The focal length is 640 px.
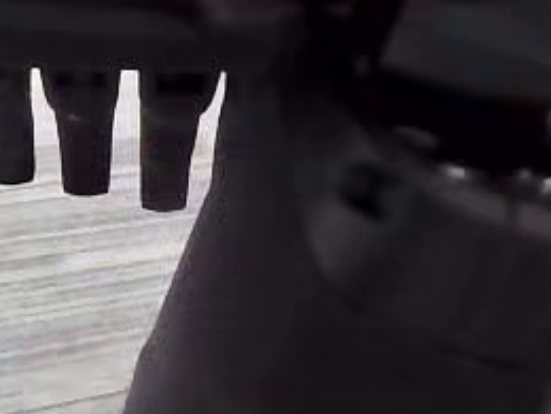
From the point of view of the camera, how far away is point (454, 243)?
0.201 feet

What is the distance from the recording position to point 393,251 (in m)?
0.06

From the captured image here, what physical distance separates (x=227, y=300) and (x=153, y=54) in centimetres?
2.9

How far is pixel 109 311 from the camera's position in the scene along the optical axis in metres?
0.58

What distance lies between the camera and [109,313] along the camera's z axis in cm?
57.6

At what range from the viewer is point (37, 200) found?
0.57 m

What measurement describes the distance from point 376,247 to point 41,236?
55.4 cm

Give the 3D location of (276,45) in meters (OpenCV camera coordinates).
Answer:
(0.000, -0.016, 0.063)

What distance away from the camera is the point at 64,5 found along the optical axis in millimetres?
57

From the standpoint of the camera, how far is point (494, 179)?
0.06 metres

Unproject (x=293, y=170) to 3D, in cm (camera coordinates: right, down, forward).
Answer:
(0.2, -0.4, 6.5)

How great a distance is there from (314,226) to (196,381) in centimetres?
2.9

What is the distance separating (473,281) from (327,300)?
13 millimetres

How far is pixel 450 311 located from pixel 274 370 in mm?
20

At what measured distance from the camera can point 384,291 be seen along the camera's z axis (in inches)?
2.56

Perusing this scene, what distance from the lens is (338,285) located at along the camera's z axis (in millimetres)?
66

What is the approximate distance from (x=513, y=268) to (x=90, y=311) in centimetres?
54.9

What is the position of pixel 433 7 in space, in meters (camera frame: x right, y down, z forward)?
(0.013, -0.017, 0.056)
